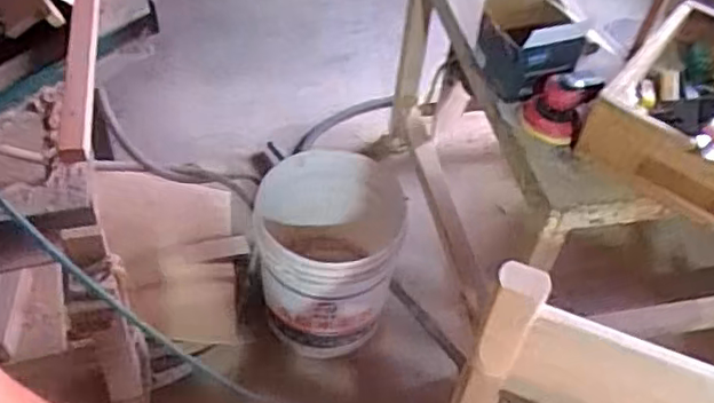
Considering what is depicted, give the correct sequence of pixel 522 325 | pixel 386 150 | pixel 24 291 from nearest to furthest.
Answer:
1. pixel 522 325
2. pixel 24 291
3. pixel 386 150

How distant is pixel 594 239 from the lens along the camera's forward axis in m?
1.822

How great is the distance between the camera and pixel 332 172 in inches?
58.78

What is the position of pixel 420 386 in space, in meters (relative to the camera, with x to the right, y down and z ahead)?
(0.136, 0.397, 1.546)

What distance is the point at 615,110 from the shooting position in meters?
1.153

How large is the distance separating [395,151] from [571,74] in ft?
2.822

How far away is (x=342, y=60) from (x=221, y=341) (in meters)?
1.193

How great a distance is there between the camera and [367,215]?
1608 mm

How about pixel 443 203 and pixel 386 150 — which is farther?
pixel 386 150

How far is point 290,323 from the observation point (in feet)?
4.814

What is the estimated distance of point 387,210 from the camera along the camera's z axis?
160.0cm

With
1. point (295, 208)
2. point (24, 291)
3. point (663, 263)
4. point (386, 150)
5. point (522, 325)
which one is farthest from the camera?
point (386, 150)

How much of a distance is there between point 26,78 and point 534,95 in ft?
2.634

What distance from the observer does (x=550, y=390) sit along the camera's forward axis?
71.7 centimetres

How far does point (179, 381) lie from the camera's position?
1.413 metres

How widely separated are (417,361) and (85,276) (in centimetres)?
88.1

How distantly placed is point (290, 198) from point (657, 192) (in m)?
0.749

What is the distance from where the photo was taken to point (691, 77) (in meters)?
1.325

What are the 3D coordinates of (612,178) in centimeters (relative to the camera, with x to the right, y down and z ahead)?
(40.3, -3.7, 113.6)

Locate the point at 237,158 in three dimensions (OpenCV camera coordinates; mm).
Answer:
(-329, -118, 1981)

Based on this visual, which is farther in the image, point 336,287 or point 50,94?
point 336,287

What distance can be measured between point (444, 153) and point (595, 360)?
148.6 centimetres

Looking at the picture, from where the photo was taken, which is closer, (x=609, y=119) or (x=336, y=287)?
(x=609, y=119)
